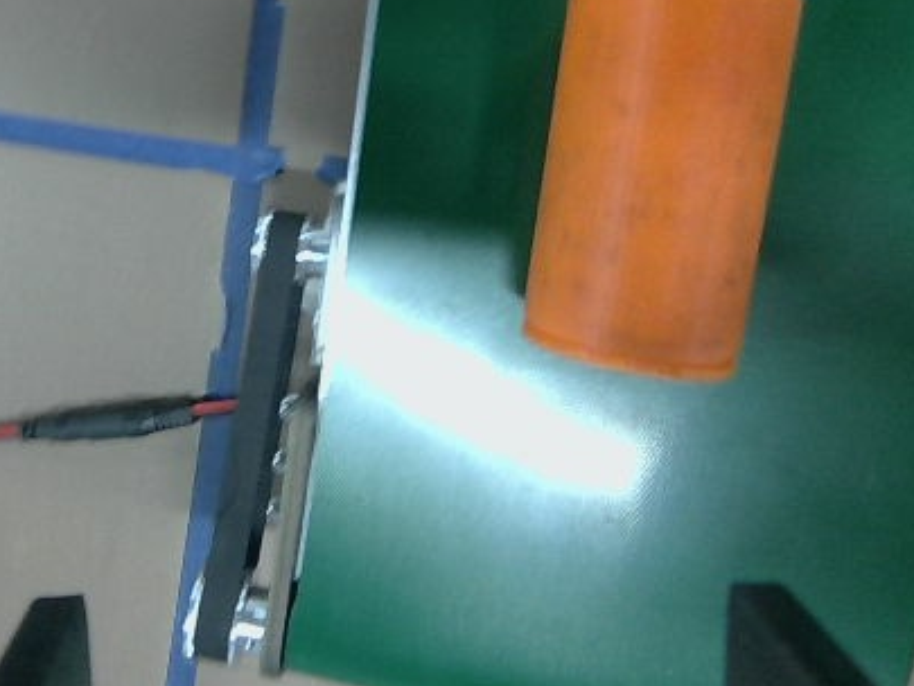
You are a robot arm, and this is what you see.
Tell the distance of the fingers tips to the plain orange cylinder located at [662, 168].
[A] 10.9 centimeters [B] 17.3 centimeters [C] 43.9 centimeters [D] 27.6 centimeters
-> [A]
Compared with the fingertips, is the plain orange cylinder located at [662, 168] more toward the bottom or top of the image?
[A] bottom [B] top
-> [B]
